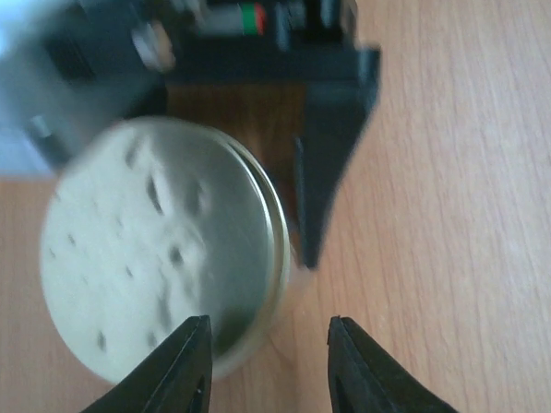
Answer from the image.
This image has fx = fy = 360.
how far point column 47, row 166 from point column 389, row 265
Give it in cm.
~13 centimeters
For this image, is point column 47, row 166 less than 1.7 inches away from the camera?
no
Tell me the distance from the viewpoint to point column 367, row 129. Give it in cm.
16 centimeters.
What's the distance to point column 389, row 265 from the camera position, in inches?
Around 6 inches.
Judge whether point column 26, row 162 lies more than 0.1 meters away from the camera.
no
